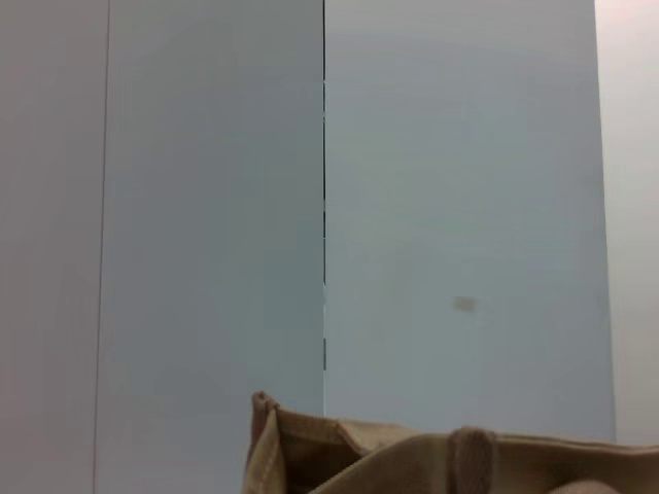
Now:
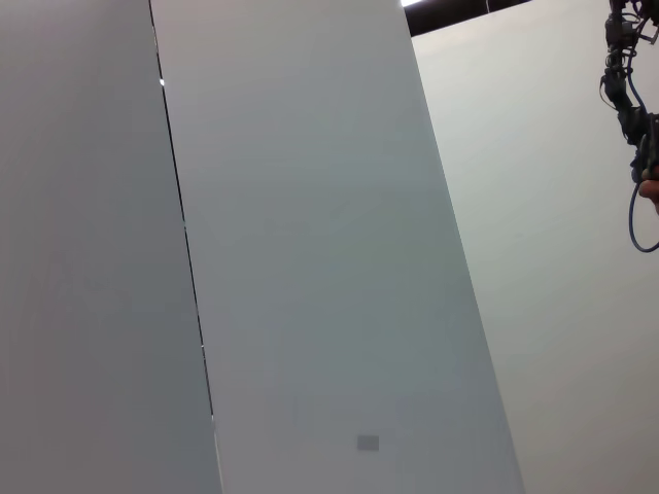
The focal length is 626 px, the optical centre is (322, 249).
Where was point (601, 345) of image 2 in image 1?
out of view
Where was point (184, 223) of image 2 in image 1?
[325, 73]
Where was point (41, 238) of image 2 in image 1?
[200, 67]
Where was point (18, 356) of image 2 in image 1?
[170, 168]
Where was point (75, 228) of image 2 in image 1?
[229, 63]
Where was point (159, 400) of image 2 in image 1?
[281, 228]
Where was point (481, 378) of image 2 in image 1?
[592, 266]
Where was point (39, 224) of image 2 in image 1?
[199, 55]
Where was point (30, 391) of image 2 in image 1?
[177, 199]
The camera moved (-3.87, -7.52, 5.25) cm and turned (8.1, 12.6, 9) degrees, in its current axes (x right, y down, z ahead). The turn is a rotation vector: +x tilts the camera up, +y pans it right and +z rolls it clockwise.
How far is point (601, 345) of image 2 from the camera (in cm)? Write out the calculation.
Match in image 1: out of view, so can't triangulate
Depth ≈ 245.6 cm
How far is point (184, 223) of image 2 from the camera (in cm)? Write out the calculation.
Match in image 1: (325, 73)
Lens distortion: small
Without the rotation = (325, 73) rotated by (-8.1, -12.6, -9) degrees = (167, 174)
Parallax in y = 174 − 223 = -49 px
Pixels from centre = 174 − 249 = -75 px
Depth = (focal length × move down − pixels from centre × move ahead) ÷ parallax = (626 × (-7.52) − (-75) × 5.25) ÷ (-49) = (-4707.52 − (-393.75)) ÷ (-49) = -4313.77 ÷ (-49) = 88.0 cm
